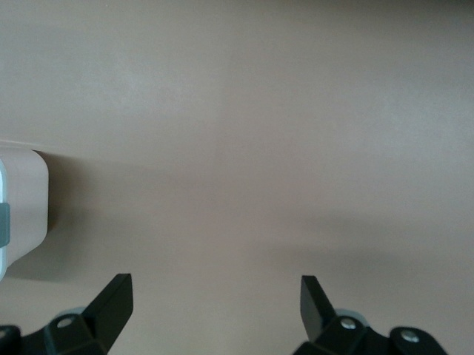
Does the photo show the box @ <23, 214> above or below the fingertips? Above.
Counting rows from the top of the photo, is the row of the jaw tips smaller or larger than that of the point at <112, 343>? Smaller.
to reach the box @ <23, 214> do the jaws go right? no
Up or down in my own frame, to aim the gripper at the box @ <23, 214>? Down.
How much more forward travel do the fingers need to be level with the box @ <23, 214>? Roughly 29.4 centimeters.
